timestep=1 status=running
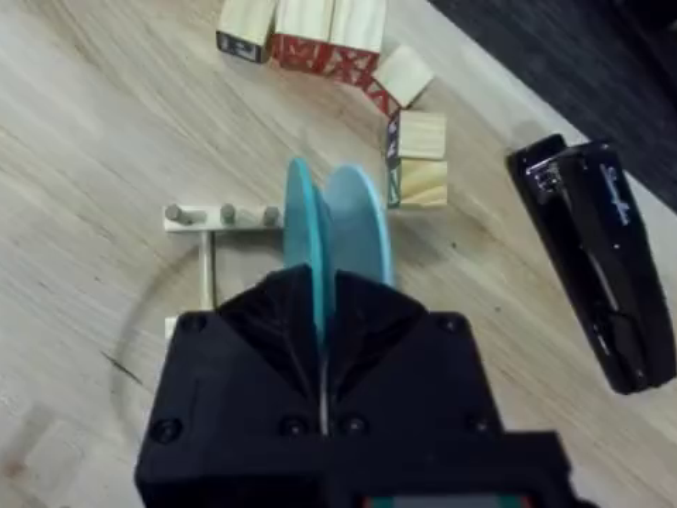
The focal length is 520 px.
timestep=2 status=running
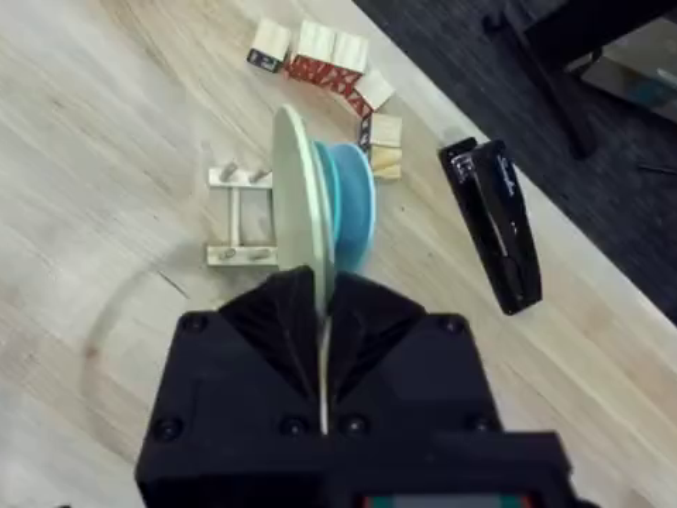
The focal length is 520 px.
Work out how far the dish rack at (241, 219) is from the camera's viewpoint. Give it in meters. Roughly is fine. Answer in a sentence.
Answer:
The distance from the camera to the dish rack at (241, 219) is 0.46 m.
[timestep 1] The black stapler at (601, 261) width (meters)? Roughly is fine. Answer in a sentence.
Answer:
The breadth of the black stapler at (601, 261) is about 0.06 m.
